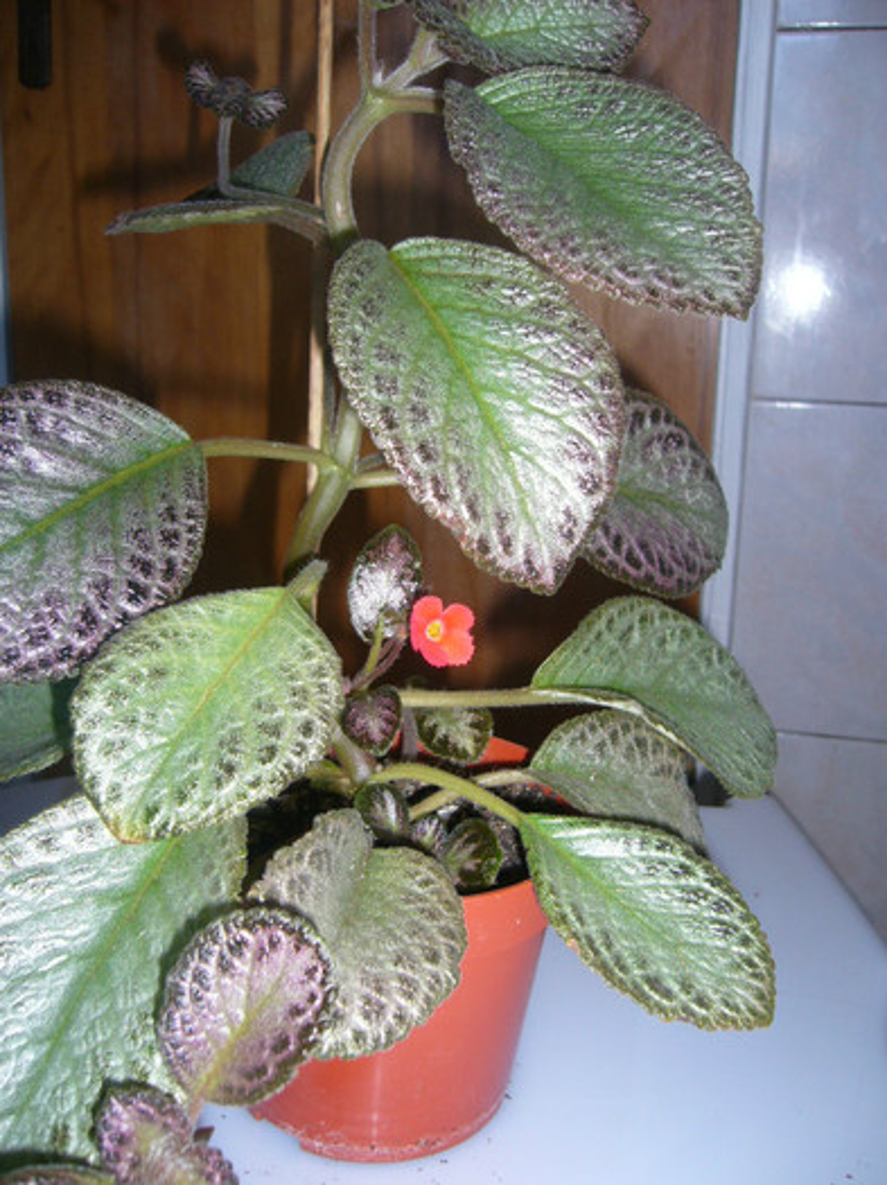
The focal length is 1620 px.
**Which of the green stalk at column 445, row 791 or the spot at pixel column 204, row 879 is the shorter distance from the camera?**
the spot at pixel column 204, row 879

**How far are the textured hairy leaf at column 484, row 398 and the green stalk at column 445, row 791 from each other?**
167 mm

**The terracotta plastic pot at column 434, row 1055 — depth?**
555 mm

